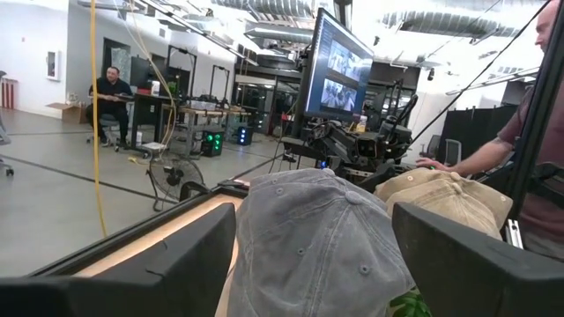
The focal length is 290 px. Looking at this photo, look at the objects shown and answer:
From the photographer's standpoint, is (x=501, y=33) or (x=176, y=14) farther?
(x=176, y=14)

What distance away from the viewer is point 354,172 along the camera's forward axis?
63.2 cm

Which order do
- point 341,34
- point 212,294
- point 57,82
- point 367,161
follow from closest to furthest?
point 212,294 < point 367,161 < point 341,34 < point 57,82

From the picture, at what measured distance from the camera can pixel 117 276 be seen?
57 mm

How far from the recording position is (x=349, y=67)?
4.888 feet

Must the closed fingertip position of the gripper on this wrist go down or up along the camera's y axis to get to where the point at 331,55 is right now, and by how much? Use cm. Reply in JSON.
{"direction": "up", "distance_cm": 50.1}

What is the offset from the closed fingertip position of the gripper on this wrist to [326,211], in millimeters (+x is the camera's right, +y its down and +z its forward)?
(27, 25, 141)

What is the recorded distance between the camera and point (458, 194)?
0.388 metres

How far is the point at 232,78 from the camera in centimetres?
611.6

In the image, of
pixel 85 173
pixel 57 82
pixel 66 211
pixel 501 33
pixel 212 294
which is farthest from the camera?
pixel 57 82

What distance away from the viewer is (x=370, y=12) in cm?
472.2

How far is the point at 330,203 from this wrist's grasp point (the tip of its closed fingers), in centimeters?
15.0

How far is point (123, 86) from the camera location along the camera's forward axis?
15.512 feet

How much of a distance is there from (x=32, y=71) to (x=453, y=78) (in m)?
7.749

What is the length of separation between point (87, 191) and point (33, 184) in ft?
1.673

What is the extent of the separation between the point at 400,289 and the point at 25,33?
707.6 centimetres

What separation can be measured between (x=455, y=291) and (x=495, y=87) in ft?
20.406

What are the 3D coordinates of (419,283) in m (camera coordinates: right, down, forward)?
(0.042, 0.038, 0.089)

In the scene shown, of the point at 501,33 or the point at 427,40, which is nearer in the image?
the point at 501,33

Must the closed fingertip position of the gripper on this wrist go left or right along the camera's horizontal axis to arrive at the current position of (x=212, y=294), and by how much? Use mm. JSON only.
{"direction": "left", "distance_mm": 31}

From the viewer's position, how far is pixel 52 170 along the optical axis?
329.2cm

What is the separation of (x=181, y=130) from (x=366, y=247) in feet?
18.684

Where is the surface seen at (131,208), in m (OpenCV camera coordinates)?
(-1.476, 0.451, 2.748)

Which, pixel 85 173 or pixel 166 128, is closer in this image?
pixel 85 173

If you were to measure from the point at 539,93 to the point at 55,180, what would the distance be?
3.864 metres

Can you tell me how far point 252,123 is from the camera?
6359 mm

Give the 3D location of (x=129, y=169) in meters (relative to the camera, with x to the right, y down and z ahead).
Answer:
(-2.138, 0.108, 3.935)
